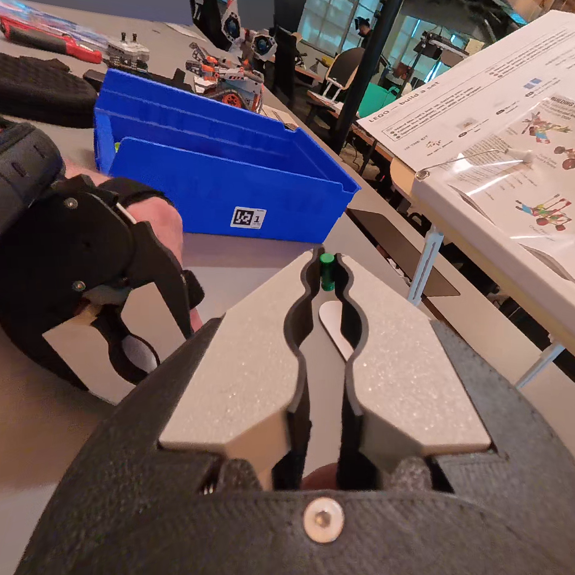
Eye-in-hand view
Distance between the spot at (13,505) and the blue bin at (230,188) please
Use m. Digits only.
0.306

How far is the spot at (448,562) away from the spot at (253,159)? Use m. Digits only.
0.601

At what distance from the camera does the blue bin at (230,188) appear? Use m. Digits only.
0.389

Does the gap between the lens and the spot at (454,252) exceed 1 meter?
yes

Check which of the spot at (448,562) and the spot at (53,176) is farther from the camera.
spot at (53,176)

